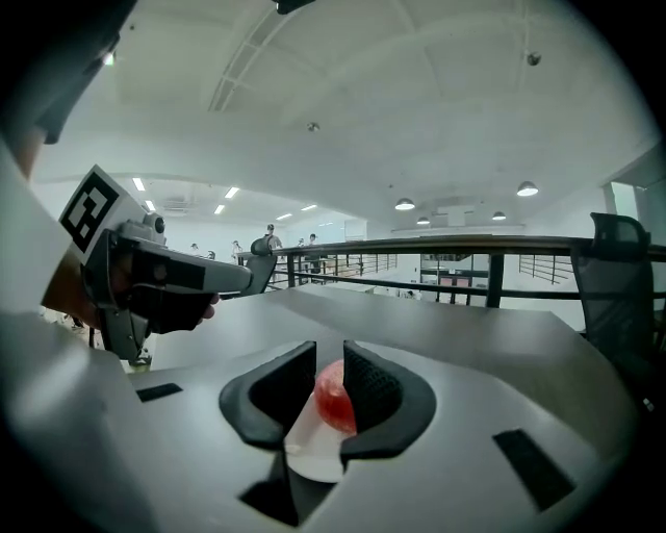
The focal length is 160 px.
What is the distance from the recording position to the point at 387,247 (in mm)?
787

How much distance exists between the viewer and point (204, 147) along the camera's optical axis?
178.6 centimetres

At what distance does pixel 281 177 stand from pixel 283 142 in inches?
29.90

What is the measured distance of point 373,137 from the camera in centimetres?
294.1

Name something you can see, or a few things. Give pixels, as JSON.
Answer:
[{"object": "plate", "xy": [309, 454]}, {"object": "apple", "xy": [334, 405]}]

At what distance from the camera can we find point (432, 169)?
11.579 ft

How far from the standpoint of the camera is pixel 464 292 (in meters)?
0.595

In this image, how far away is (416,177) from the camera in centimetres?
401.4

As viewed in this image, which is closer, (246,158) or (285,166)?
(246,158)

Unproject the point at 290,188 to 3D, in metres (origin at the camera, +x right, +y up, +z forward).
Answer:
(-0.907, 1.626, 3.160)

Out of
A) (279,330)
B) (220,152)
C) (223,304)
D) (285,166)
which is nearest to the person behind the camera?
(279,330)

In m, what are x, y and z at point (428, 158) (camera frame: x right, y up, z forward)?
(2.454, 2.704, 3.228)

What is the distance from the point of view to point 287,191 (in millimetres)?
3127

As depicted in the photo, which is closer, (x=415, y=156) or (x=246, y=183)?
(x=246, y=183)

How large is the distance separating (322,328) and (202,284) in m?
0.378

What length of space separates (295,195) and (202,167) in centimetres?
190.6

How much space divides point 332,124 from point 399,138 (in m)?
1.521

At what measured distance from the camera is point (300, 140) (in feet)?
9.473
